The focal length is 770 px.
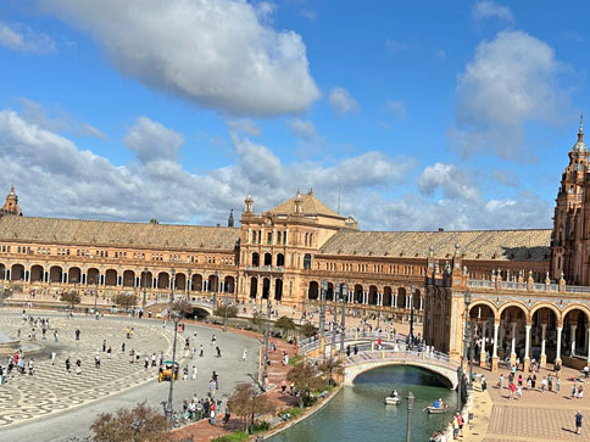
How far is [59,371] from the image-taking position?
59.2 meters

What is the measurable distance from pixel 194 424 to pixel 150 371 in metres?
17.9

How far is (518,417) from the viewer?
4257 centimetres

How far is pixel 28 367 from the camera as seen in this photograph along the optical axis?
58.7m

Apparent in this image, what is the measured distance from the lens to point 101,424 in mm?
32952

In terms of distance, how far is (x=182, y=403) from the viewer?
159 ft

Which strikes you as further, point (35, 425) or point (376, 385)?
point (376, 385)

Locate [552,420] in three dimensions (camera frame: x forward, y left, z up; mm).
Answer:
(41867, -14524, -11278)

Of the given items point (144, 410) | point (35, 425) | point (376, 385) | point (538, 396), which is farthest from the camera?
point (376, 385)

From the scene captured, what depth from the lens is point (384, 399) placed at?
2214 inches

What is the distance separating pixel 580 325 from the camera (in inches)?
2692

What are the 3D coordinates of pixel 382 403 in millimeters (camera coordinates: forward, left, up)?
(54909, -6335, -13304)

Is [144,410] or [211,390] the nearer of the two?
[144,410]

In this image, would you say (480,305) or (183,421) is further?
(480,305)

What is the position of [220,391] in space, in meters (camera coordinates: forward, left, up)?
(53.64, 5.18, -11.95)

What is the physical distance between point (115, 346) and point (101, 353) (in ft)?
21.1

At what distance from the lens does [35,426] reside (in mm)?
40417

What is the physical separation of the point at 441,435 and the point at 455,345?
1157 inches

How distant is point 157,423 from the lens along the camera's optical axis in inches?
1320

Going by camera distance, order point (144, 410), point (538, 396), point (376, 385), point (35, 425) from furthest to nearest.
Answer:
point (376, 385)
point (538, 396)
point (35, 425)
point (144, 410)

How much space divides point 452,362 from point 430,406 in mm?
8570

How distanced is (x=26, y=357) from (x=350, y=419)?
30336mm

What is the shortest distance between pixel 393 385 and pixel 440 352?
8526 mm
